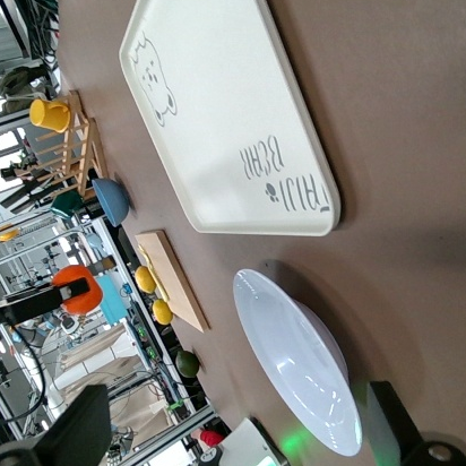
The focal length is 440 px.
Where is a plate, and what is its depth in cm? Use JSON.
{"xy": [301, 374], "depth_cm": 51.7}
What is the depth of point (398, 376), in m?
0.35
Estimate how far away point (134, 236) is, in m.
1.33
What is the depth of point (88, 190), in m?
1.26
